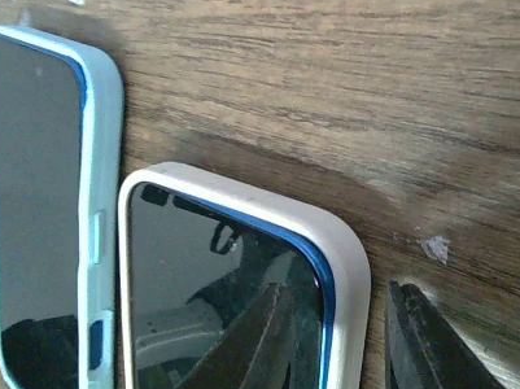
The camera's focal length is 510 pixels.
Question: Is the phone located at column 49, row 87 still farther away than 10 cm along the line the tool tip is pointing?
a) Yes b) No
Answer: b

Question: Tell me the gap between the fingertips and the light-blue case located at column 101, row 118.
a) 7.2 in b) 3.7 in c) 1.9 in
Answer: b

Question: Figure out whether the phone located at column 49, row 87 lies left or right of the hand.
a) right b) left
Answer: b

